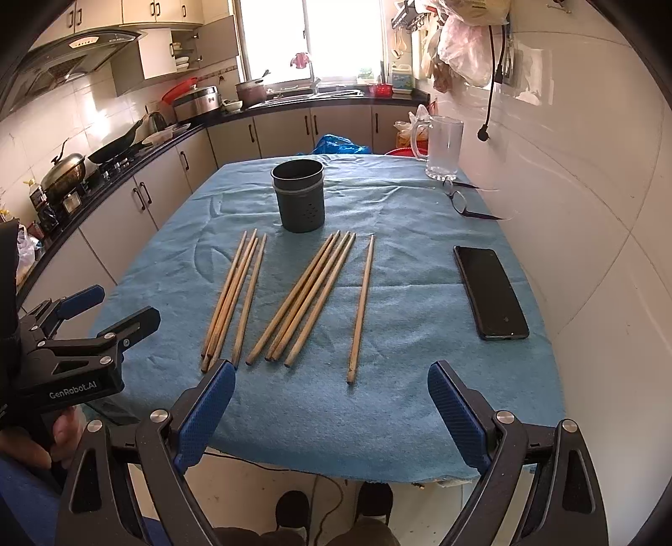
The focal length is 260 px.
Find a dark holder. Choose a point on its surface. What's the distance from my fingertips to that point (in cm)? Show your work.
Where the fingertips would meet: at (333, 361), depth ≈ 12.9 cm
Dark holder: at (299, 195), depth ≈ 35.6 cm
Ahead = object depth − fingertip depth = 35.6 − 12.9 = 22.7 cm
Right of the fingertips ≈ -4.7 cm
Down from the fingertips ≈ -17.4 cm
Total distance = √(ahead² + right² + down²) = √(22.7² + (-4.7)² + (-17.4)²) = 29.0 cm
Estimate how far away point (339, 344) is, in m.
0.27
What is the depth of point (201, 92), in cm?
113.6
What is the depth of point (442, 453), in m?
0.18
